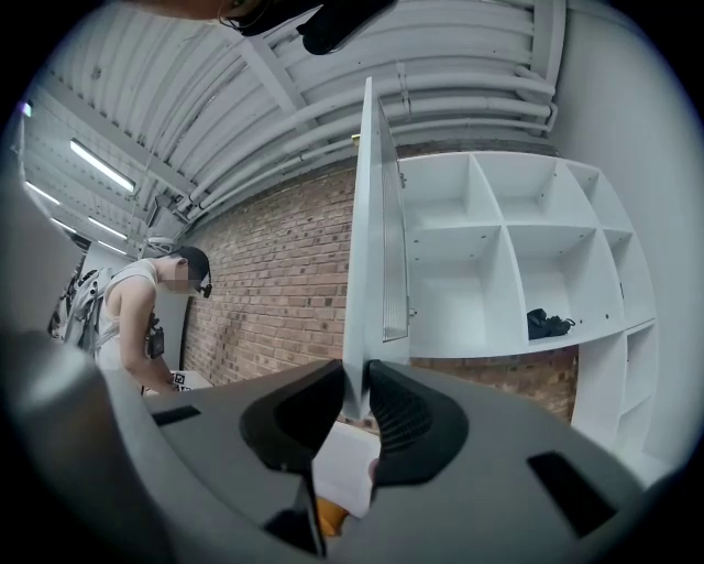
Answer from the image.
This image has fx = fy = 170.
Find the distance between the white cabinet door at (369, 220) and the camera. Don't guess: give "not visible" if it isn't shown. 125 millimeters.
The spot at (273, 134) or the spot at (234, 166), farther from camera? The spot at (234, 166).
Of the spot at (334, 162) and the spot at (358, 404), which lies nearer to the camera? The spot at (358, 404).
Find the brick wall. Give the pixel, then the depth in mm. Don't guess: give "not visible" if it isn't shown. (275, 275), 985 millimeters
